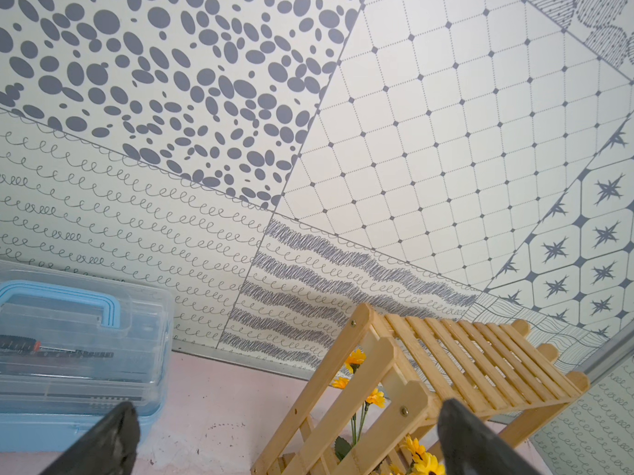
Along the tool's pointing axis, how far past the tip is the screwdriver @ (12, 343)? -> 18.5 centimetres.
Is the screwdriver @ (12, 343) left or right of the gripper, and by how much? -> Left: 29.1 centimetres.
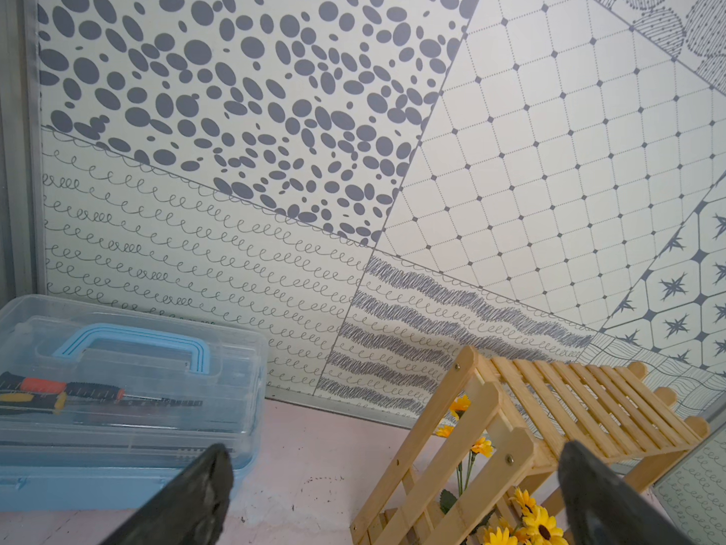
Along the tool's pointing axis, how far past the tip is the toolbox @ (80, 400)? -> 17.4 centimetres.
Is the sunflower @ (540, 522) left or right of the gripper, and by how much? -> Right: 13.1 centimetres.
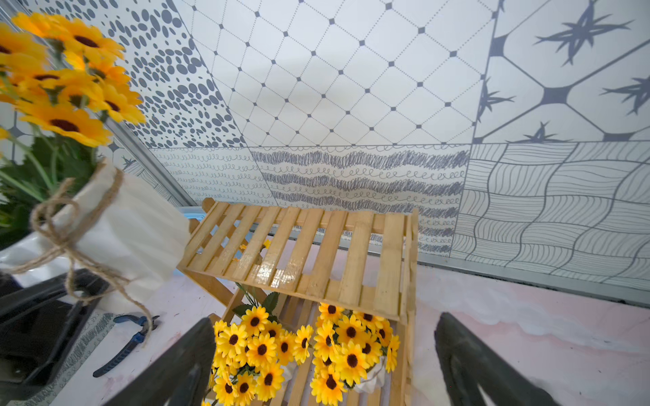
Along the tool's pointing axis, how far past the tip is the sunflower @ (62, 120)? -> 8.2 centimetres.
Is the sunflower @ (62, 120) left or right of the gripper, and by how much? -> Left: 16.2 centimetres.
